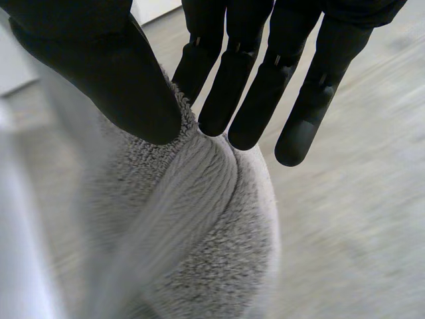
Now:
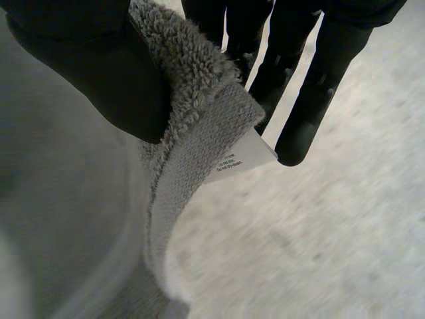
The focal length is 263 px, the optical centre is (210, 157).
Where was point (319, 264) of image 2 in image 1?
[395, 280]
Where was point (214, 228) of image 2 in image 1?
[286, 230]
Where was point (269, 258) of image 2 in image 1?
[340, 266]
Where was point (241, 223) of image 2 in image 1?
[314, 228]
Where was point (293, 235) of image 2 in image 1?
[369, 247]
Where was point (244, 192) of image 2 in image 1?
[318, 197]
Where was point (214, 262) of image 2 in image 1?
[284, 262]
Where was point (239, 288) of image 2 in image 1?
[308, 290]
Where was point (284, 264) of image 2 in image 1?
[356, 274]
